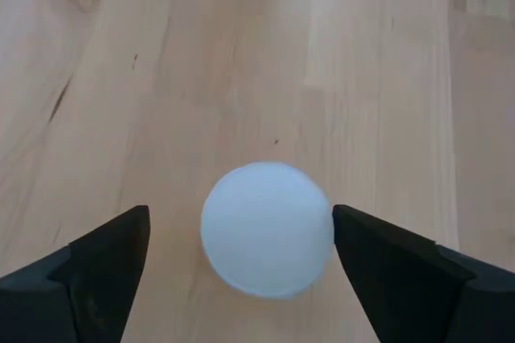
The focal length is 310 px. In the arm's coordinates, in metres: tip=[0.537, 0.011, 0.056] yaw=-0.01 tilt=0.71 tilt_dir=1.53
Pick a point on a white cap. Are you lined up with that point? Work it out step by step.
White cap: at (266, 229)
Where the gripper would land if lowered straight down: (245, 222)
Offset right in the image: about 0.006 m
Offset up in the image: about -0.004 m
Image right, in the arm's axes = (cos(yaw), sin(yaw)) = (cos(-0.01), sin(-0.01)) = (1.000, -0.010)
Image up, in the arm's axes = (-sin(yaw), cos(yaw)) = (0.010, 1.000)
Move = offset right * image right + offset up * image up = 0.006 * (1.000, -0.010) + (-0.004) * (0.010, 1.000) = (0.006, -0.004) m
New position = tip + move = (0.537, 0.011) + (0.006, -0.004) = (0.543, 0.007) m
Length of the move = sqrt(0.006^2 + (-0.004)^2) = 0.007 m
Lined up (within 0.02 m)? 0.007 < 0.02, so yes
